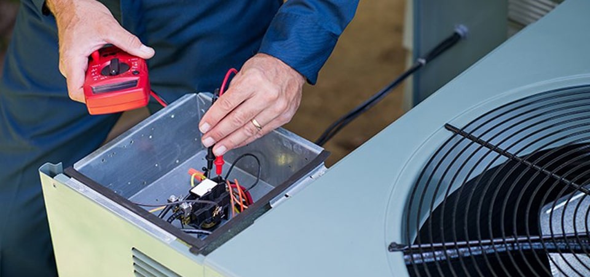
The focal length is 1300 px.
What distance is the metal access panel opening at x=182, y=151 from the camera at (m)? 1.865 m
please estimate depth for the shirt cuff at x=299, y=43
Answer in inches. 73.6 in
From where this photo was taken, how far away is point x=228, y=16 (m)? 2.093 m
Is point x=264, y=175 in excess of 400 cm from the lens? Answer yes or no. no
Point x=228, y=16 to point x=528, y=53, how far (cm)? 51.2 cm
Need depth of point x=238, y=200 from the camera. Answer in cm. 176.2 cm
